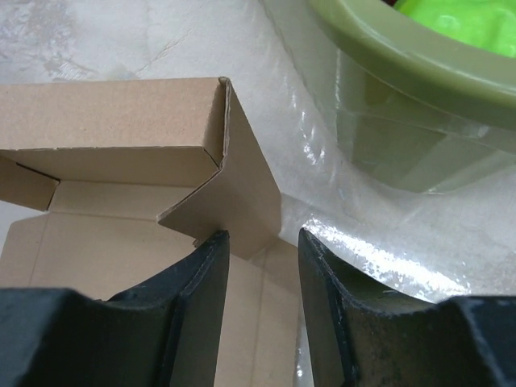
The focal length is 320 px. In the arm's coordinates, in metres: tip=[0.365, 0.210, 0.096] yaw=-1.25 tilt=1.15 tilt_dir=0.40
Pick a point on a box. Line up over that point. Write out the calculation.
Box: at (115, 157)
Spot straight below the gripper: (283, 252)
Gap right in the image ≈ -0.055 m
Gap up in the image ≈ 0.029 m
Image right, in the arm's axes = (cos(yaw), sin(yaw)) = (cos(-1.25), sin(-1.25)) = (0.315, -0.949)
Image up, in the arm's axes = (-sin(yaw), cos(yaw)) = (0.949, 0.315)
Move = gap right * image right + gap up * image up = -0.055 * (0.315, -0.949) + 0.029 * (0.949, 0.315) = (0.010, 0.061) m
Goal = tip + move = (0.365, 0.210) + (0.010, 0.061) = (0.375, 0.271) m
Length of the move = sqrt(0.010^2 + 0.061^2) = 0.062 m
Already lined up (within 0.02 m)? 0.062 >= 0.02, so no
